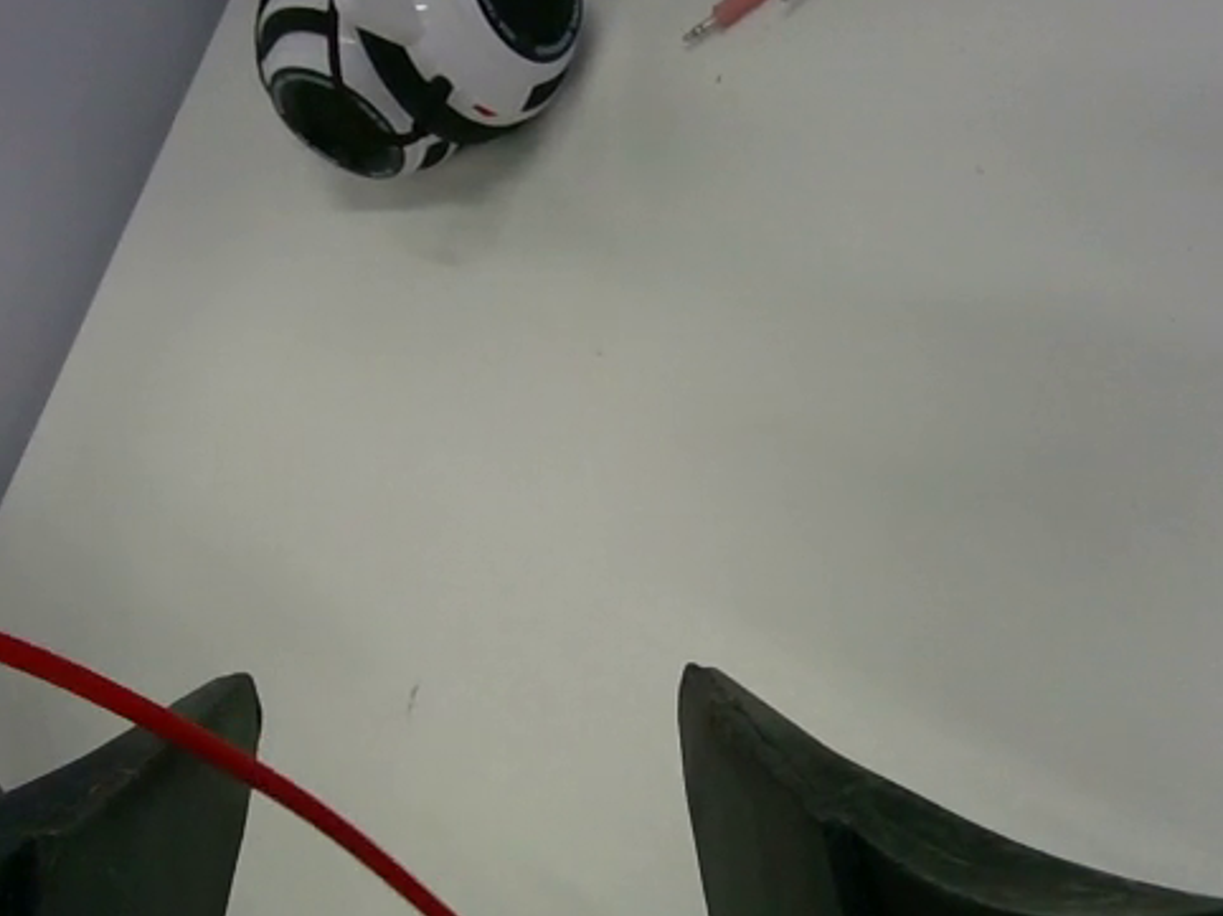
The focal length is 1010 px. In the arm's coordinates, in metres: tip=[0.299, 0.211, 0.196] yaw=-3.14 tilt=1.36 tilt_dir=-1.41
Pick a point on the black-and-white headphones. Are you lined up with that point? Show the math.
Black-and-white headphones: pixel (404, 54)
Spot straight below the gripper: (867, 835)
Gap right in the image: about -0.098 m
Gap up in the image: about 0.291 m
Image right, in the arm's axes = (cos(yaw), sin(yaw)) = (cos(-3.14), sin(-3.14)) = (-1.000, -0.002)
Image up, in the arm's axes = (-sin(yaw), cos(yaw)) = (0.002, -1.000)
Move = gap right * image right + gap up * image up = -0.098 * (-1.000, -0.002) + 0.291 * (0.002, -1.000) = (0.099, -0.291) m
Goal = tip + move = (0.299, 0.211) + (0.099, -0.291) = (0.398, -0.080) m
Length of the move = sqrt(0.099^2 + (-0.291)^2) = 0.307 m
Lined up (within 0.02 m)? 0.307 >= 0.02, so no
